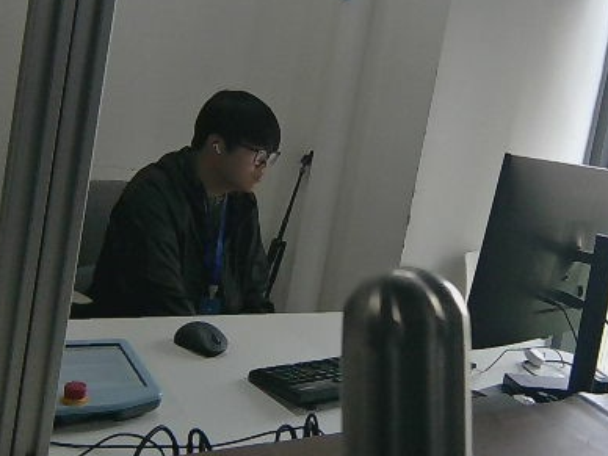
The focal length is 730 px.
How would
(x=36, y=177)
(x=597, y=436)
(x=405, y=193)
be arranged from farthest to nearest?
1. (x=405, y=193)
2. (x=597, y=436)
3. (x=36, y=177)

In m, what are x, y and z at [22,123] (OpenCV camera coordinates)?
(-0.223, -0.084, 0.590)

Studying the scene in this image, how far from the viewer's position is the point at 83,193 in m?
0.622

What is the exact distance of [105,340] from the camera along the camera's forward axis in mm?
1215

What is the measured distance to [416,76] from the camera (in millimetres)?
2559

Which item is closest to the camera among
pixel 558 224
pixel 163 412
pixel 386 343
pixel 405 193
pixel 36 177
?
pixel 386 343

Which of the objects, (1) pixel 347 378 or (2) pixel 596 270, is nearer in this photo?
(1) pixel 347 378

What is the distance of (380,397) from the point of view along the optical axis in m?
0.112

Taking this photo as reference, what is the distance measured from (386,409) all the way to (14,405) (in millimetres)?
595

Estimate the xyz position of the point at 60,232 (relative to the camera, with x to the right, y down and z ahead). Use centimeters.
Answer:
(-20.1, 0.3, 62.0)

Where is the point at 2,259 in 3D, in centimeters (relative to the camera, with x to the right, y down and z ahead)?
(-24.3, 2.5, 60.9)

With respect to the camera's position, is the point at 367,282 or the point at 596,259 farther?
the point at 596,259

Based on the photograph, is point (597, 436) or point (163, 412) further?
point (163, 412)

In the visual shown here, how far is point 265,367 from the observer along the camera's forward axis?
131.1 cm

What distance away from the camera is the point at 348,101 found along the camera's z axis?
278.1cm

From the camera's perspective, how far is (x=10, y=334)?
0.622m

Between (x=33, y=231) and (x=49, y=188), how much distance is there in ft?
0.121

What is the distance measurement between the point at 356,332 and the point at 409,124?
8.258ft

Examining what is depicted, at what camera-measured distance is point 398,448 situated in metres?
0.111

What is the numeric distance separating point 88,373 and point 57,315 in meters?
0.493

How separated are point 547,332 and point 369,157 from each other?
1496 millimetres

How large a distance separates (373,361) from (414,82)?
254.0cm

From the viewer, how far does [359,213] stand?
9.072 ft
